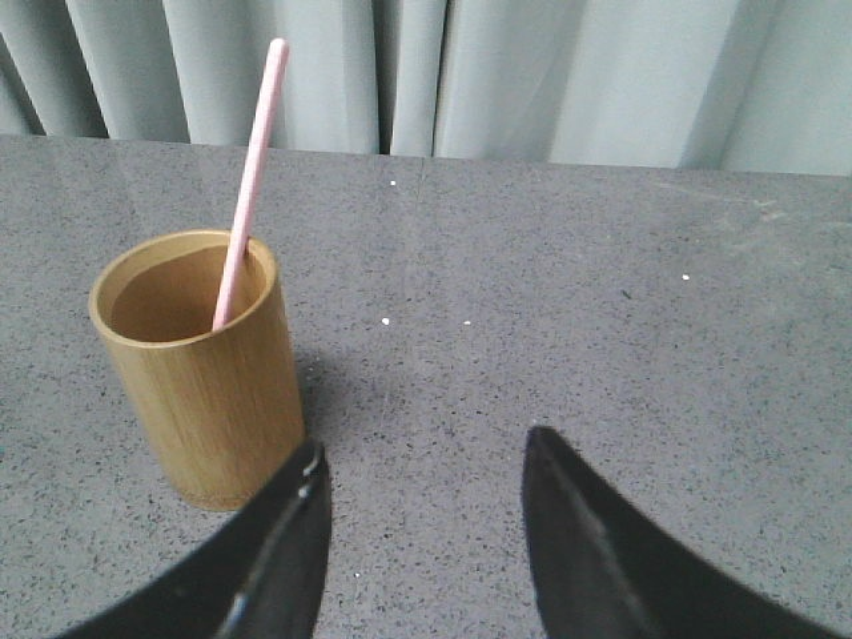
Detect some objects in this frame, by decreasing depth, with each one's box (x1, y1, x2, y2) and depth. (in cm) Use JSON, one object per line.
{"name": "pink stick", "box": [213, 39, 289, 330], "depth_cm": 30.2}
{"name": "brown cup", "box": [89, 230, 305, 510], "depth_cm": 29.4}

